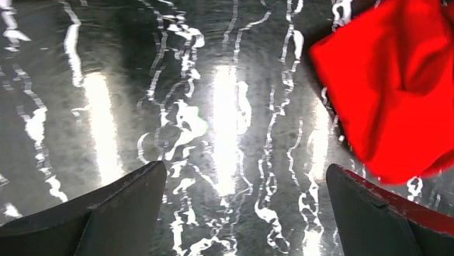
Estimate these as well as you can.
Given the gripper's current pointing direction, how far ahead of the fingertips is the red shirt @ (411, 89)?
~13.4 centimeters.
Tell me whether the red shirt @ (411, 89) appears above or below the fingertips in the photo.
Above.
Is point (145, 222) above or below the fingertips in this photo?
Below.
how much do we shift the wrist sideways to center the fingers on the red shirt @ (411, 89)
Right: 15.5 centimeters.
